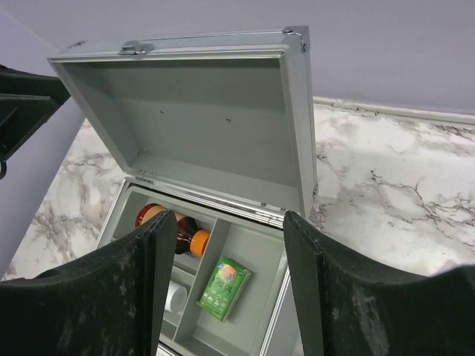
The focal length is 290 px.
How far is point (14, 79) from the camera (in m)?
0.302
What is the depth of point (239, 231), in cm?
33.6
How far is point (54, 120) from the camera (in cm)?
68.7
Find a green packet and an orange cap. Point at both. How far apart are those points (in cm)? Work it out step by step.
Green packet: at (228, 279), depth ~ 30.3 cm
Orange cap: at (200, 239), depth ~ 31.6 cm
Gap in the image plane ~ 5.0 cm
Depth gap = 31.6 - 30.3 = 1.3 cm
Straight-line distance = sqrt(gap in the image plane**2 + depth gap**2) = sqrt(5.0**2 + 1.3**2) = 5.2 cm
